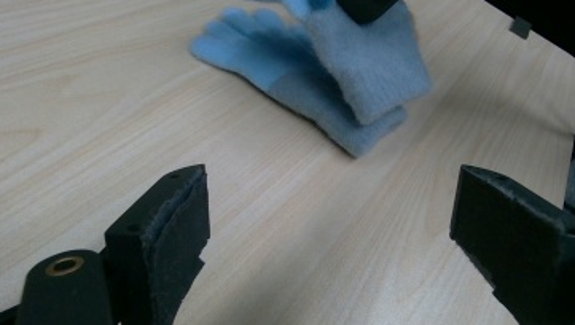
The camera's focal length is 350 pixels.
Question: What distance is point x=144, y=184 from the camera at (centimetres)?
Answer: Point x=144, y=184 sits about 15.4 centimetres away.

Question: Find the depth of point x=37, y=62. Use centimetres.
Answer: Around 17.7 centimetres.

Question: Calculate the distance from point x=5, y=78 to point x=152, y=133. Use centimetres.
Answer: Estimated: 7.1 centimetres.

Question: What is the distance between point x=37, y=62 and point x=144, y=184, measured point to point (centimetres)?
Answer: About 8.9 centimetres.

Question: Estimate how far point x=469, y=107 lies from point x=11, y=88 in the physical scene. Use centimetres.
Answer: Close to 28.4 centimetres.

Question: Pick the nearer of point x=316, y=24 and point x=469, y=107.
Answer: Point x=316, y=24 is in front.

Question: Say the depth of point x=11, y=88. Use centimetres.
Answer: 16.5 centimetres or so.

Question: Estimate the camera's range to point x=152, y=133. Use centimetres.
Answer: That's 17.0 centimetres.

